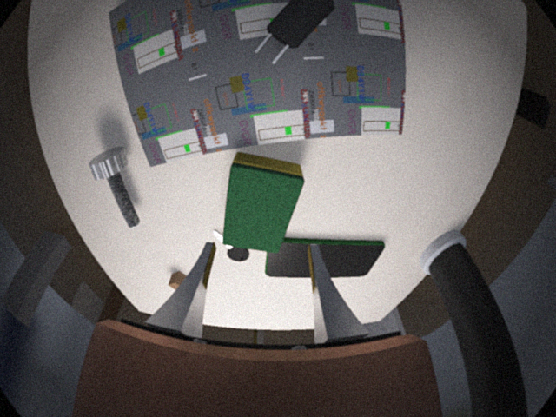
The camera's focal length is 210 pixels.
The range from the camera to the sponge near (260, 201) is 16.2 centimetres.
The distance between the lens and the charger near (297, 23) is 8.2 centimetres.
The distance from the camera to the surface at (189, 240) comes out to 22.8 centimetres.
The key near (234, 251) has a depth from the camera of 23.5 centimetres.
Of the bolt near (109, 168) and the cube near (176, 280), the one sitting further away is the cube.
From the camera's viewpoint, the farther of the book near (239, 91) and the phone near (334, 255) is the phone.
